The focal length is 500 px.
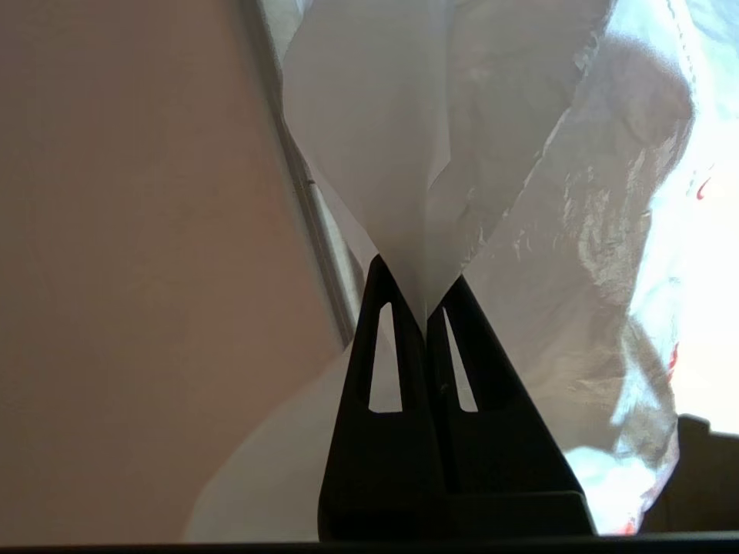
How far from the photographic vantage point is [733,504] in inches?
18.68

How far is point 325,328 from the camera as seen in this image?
1.888 feet

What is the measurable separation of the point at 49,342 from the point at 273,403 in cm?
22.0

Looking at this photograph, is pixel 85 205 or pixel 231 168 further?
pixel 231 168

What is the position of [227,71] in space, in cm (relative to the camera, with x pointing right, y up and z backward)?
(-13.4, 19.4, -48.3)

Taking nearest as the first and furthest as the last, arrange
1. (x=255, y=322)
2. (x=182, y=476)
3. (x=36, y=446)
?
1. (x=36, y=446)
2. (x=182, y=476)
3. (x=255, y=322)

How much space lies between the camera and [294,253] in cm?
53.9

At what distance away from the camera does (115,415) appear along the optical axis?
1.114ft

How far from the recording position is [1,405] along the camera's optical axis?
280 millimetres

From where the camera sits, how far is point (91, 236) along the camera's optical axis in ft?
1.116

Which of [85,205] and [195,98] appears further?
[195,98]

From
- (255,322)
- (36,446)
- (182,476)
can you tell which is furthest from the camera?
(255,322)

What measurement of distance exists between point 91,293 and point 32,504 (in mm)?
129

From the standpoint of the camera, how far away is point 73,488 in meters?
0.308

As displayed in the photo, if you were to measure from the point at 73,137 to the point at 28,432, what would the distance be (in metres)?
0.188

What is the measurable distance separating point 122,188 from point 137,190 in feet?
0.043

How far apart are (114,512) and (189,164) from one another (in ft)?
0.878

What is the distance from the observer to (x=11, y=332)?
0.949 feet

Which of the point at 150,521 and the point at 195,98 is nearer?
the point at 150,521

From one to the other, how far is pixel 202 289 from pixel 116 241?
83 millimetres

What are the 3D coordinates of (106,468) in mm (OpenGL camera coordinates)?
(-171, -125, -329)

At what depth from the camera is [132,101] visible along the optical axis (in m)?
0.383

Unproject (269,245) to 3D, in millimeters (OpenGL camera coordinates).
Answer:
(-98, 31, -507)
